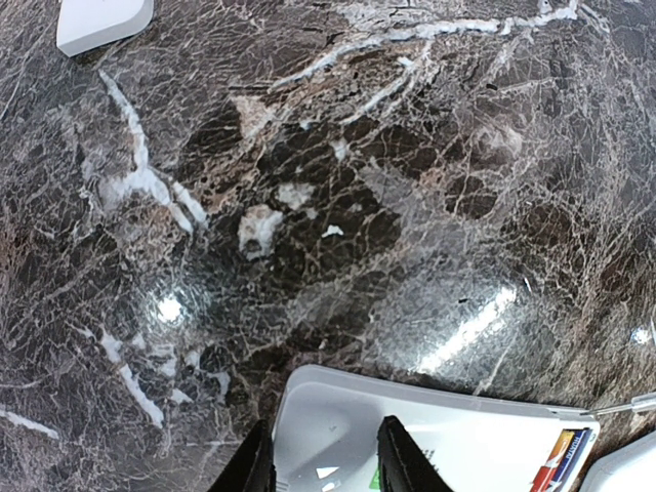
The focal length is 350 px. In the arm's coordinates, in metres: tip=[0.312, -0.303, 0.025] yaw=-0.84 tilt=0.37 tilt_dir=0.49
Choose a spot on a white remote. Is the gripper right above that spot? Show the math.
White remote: at (89, 23)
Where the gripper would land: (327, 431)
Offset right in the picture ≈ -0.080 m
Offset up in the picture ≈ 0.134 m
Picture right, in the arm's axes = (cos(yaw), sin(yaw)) = (cos(-0.84), sin(-0.84)) = (0.667, -0.745)
Picture up, in the arm's axes = (-sin(yaw), cos(yaw)) = (0.745, 0.667)
Move = offset right × picture right + offset up × picture up = -0.080 × (0.667, -0.745) + 0.134 × (0.745, 0.667) = (0.046, 0.149) m
Target = tip + move = (0.312, -0.303) + (0.046, 0.149) = (0.358, -0.154) m
Length of the move = √(0.046² + 0.149²) = 0.156 m
Lined up (within 0.02 m)? 0.156 ≥ 0.02, so no
